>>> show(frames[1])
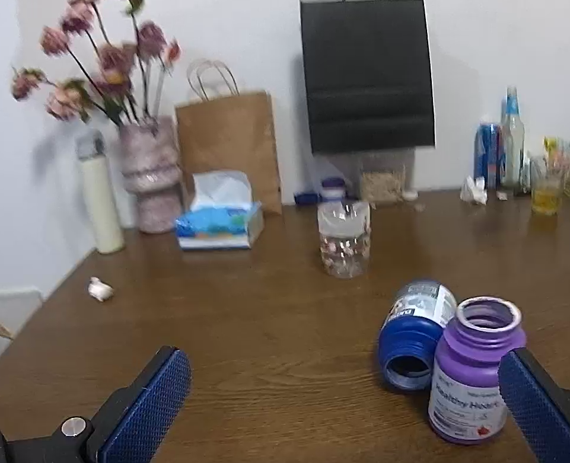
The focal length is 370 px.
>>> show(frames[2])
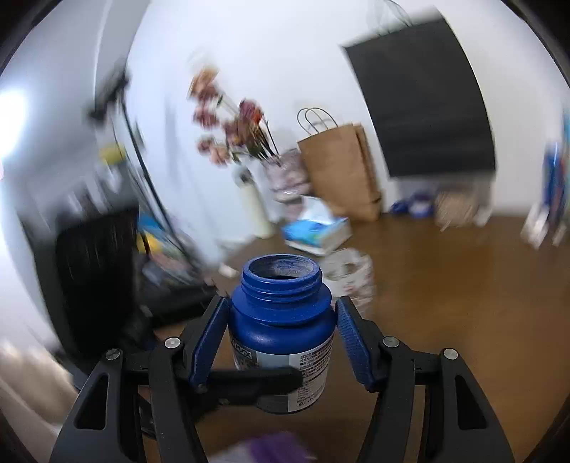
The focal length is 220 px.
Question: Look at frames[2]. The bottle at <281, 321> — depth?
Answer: The camera depth at the bottle at <281, 321> is 9.3 centimetres.

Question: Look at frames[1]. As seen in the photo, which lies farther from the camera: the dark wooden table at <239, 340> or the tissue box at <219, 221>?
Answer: Of the dark wooden table at <239, 340> and the tissue box at <219, 221>, the more distant from the viewpoint is the tissue box.

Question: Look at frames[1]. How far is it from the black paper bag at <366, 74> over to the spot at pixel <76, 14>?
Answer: The Euclidean distance from the black paper bag at <366, 74> to the spot at pixel <76, 14> measures 55.9 centimetres.

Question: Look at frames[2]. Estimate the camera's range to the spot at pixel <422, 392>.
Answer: From where the picture was taken, the spot at pixel <422, 392> is about 15.2 centimetres away.

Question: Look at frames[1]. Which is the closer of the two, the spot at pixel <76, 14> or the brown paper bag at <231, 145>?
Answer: Of the spot at pixel <76, 14> and the brown paper bag at <231, 145>, the lower depth value goes to the spot at pixel <76, 14>.

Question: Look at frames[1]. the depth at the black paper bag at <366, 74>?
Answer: Along the camera's viewing axis, the black paper bag at <366, 74> is 64.7 centimetres out.

